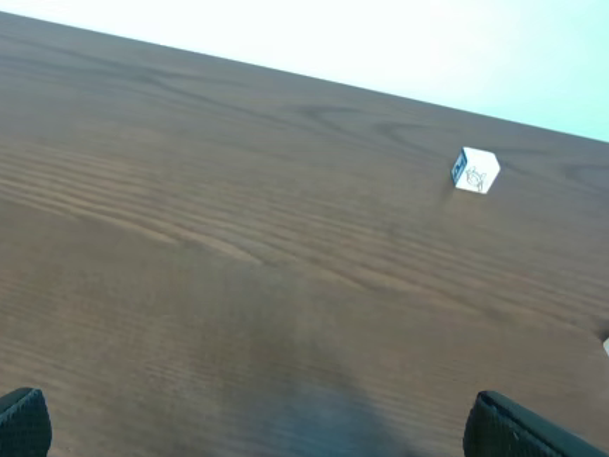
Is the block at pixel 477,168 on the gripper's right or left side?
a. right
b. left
a
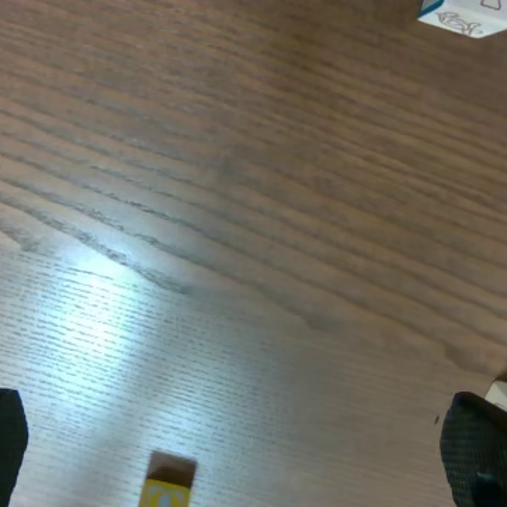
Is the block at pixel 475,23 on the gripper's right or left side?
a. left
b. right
b
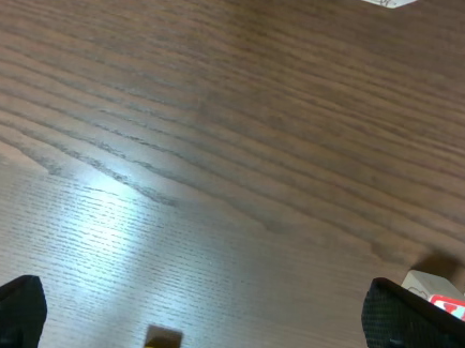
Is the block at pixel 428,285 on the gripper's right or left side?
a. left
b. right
b
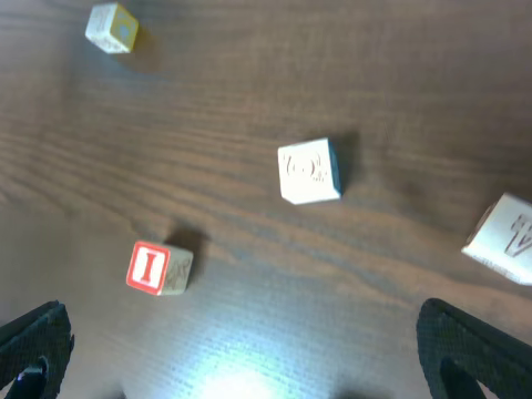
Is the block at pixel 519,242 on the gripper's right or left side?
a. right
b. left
a
